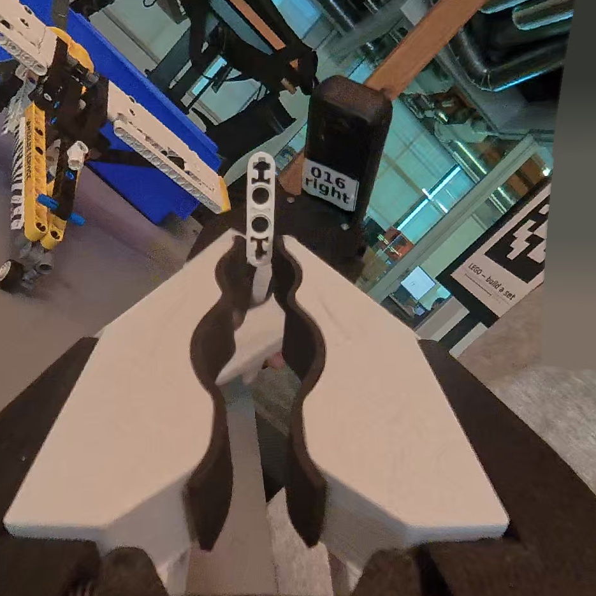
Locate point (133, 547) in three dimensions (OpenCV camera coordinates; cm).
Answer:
(-2.0, 3.0, 6.0)

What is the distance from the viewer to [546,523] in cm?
6.8

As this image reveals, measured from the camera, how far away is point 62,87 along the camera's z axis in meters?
0.288

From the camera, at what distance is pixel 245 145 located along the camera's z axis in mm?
2333

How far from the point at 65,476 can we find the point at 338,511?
3.7cm

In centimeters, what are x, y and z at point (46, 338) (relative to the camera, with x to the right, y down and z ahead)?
(-12.3, 2.0, 24.2)

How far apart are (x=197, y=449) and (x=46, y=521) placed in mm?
21

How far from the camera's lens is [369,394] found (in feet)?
0.276

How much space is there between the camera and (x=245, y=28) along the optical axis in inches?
66.36

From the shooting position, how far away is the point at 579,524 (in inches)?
2.66

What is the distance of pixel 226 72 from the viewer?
2.996 m

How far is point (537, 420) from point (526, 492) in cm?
21.1

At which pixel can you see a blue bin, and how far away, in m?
[154,190], 0.536 m

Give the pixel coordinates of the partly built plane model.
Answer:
[32, 81]

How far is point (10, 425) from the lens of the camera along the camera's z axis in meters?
0.075

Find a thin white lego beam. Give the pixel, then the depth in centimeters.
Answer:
(261, 201), 14.0 centimeters

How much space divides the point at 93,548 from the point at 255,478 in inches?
9.64
